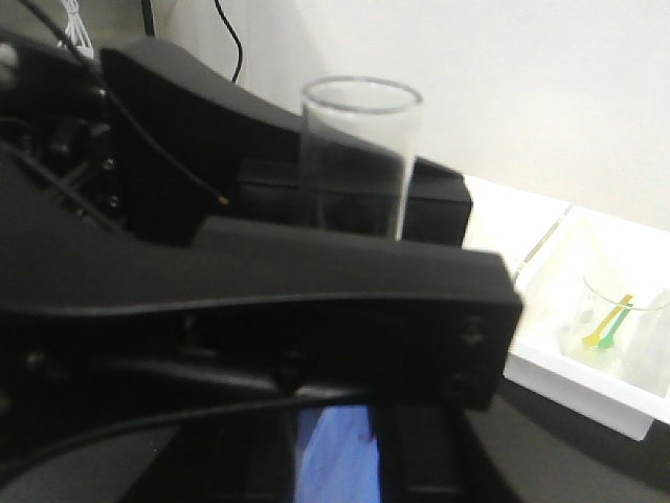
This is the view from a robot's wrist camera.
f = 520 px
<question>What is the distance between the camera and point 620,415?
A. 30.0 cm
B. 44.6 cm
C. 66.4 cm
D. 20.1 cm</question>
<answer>B. 44.6 cm</answer>
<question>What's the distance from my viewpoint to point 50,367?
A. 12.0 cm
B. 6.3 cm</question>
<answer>B. 6.3 cm</answer>
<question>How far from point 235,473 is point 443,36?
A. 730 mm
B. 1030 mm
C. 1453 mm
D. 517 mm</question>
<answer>A. 730 mm</answer>
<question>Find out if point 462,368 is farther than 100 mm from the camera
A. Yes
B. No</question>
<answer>B. No</answer>
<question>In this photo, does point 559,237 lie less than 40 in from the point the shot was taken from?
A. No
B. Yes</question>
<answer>B. Yes</answer>
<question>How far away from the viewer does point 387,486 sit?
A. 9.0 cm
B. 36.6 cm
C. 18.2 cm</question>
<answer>A. 9.0 cm</answer>
